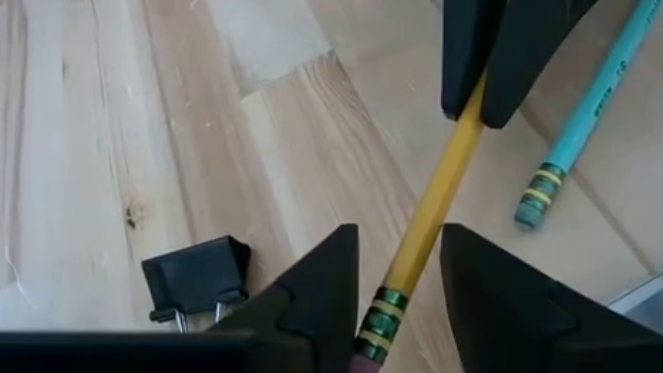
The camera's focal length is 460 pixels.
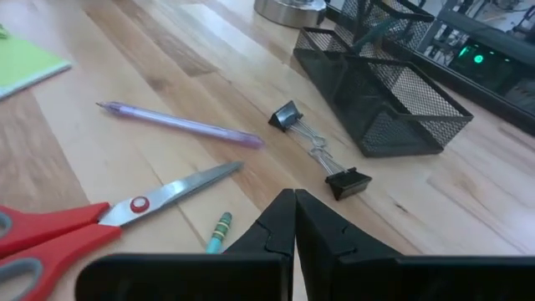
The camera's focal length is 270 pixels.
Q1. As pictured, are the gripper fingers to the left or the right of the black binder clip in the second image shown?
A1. Left

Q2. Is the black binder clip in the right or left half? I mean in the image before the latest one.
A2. Left

